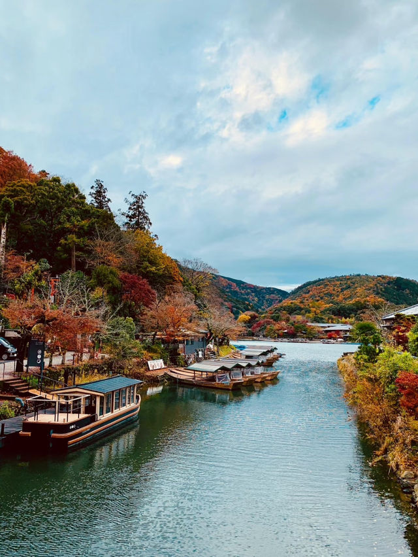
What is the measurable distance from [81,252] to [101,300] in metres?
10.0

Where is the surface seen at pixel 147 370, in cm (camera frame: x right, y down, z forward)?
(-645, 960, 3772)

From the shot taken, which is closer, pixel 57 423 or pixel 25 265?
pixel 57 423

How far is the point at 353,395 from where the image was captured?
2603 cm

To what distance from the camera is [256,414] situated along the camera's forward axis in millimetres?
25266

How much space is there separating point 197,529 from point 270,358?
151 ft

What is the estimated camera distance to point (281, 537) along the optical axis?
423 inches

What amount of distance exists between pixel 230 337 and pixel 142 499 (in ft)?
154

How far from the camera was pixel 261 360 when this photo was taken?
5062 cm

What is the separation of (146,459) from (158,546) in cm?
669

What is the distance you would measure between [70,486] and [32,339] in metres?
11.0

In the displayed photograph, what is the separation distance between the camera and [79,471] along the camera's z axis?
14.9 metres

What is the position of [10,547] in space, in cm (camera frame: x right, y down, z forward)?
(-539, 731, 980)

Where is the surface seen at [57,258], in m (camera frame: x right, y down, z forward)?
(-18.67, -2.45, 44.34)

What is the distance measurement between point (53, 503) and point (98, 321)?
1583cm

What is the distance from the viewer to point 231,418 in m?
24.1

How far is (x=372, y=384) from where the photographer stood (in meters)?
19.2

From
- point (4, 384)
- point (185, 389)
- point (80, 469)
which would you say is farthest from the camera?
point (185, 389)

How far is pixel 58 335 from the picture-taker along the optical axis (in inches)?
926

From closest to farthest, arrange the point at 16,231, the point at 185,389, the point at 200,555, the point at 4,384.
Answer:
the point at 200,555
the point at 4,384
the point at 185,389
the point at 16,231

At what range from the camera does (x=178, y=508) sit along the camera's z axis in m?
12.2

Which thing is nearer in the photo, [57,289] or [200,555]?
[200,555]

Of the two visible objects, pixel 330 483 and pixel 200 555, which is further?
pixel 330 483
